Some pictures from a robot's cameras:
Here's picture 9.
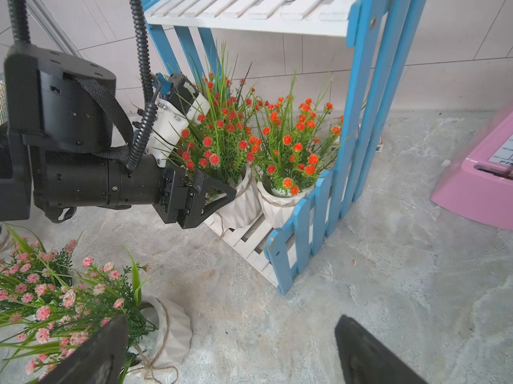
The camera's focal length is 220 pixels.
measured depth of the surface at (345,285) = 32 cm.
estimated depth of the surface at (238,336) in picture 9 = 31 cm.
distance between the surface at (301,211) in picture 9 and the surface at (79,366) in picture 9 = 20 cm.
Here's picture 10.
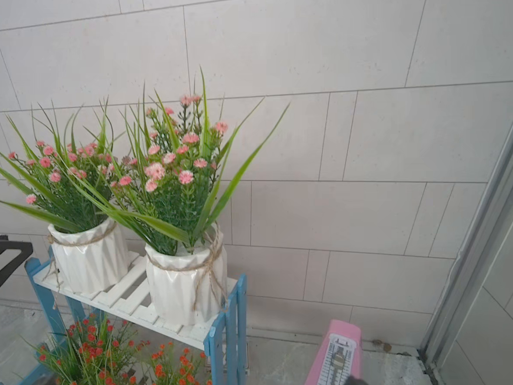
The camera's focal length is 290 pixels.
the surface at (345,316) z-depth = 64 cm.
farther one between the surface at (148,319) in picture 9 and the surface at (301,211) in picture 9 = The surface at (148,319) in picture 9.
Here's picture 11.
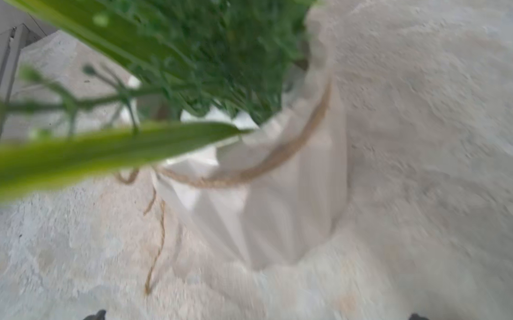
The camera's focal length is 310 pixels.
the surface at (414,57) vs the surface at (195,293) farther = The surface at (414,57).
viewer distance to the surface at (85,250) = 20 cm.
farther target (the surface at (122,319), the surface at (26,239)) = The surface at (26,239).
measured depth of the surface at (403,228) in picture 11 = 15 cm.
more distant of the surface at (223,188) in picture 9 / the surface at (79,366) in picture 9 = The surface at (223,188) in picture 9.
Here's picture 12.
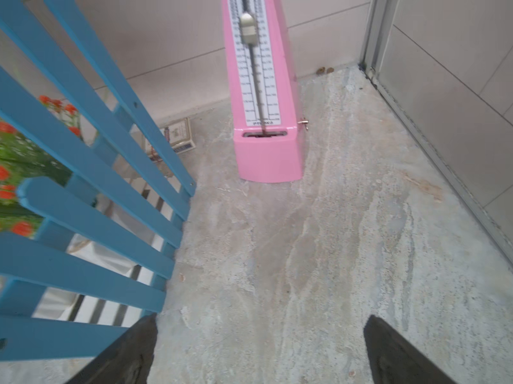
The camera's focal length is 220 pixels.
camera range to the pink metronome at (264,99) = 24 cm.
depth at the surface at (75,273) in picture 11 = 19 cm.
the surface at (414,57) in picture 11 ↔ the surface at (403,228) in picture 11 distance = 12 cm.
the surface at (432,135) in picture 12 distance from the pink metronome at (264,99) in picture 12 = 25 cm.
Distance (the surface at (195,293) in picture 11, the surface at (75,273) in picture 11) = 8 cm.
